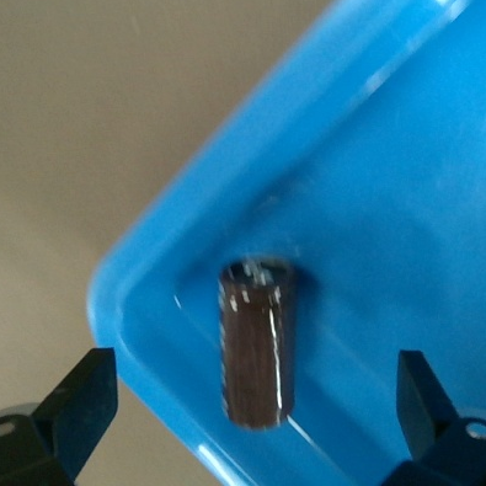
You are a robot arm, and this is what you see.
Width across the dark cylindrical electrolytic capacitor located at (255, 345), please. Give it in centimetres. 2.6cm
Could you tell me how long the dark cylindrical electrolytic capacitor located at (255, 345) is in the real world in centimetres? 6.2cm
